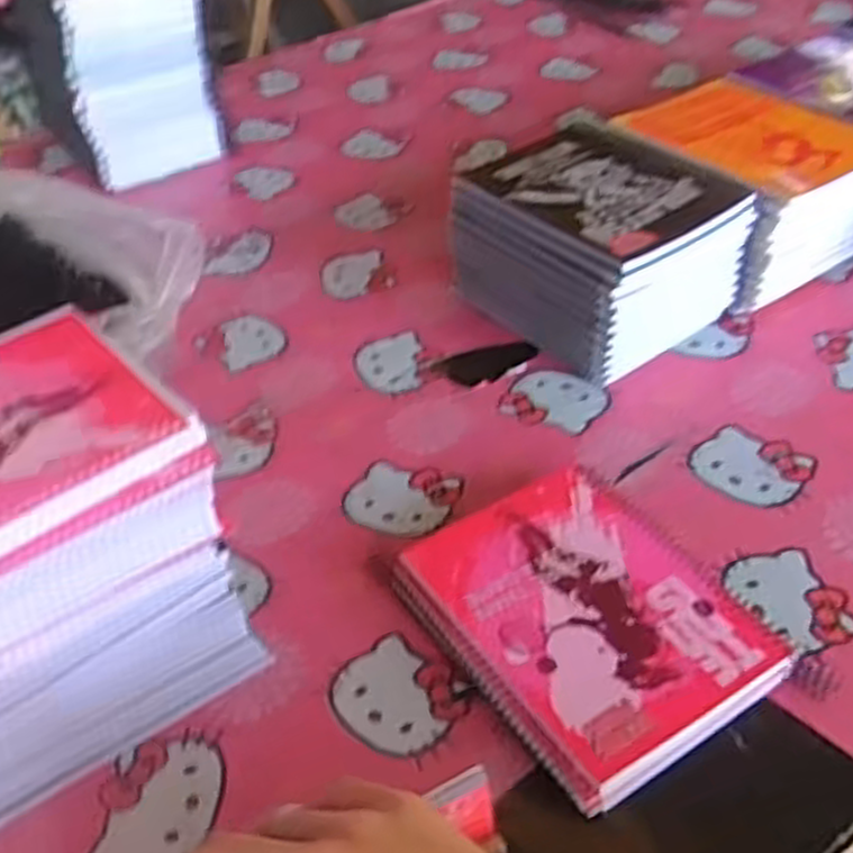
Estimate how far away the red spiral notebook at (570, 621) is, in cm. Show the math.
Endpoints: (493, 503), (699, 745)
Actual span ~ 19.7 cm
Span in the image = sqrt((699 - 493)**2 + (745 - 503)**2) = 318 px
Focal length ~ 900 px
Distance from the camera = focal length * actual span / span in the image = 900 * 19.7 / 318 = 55.8 cm
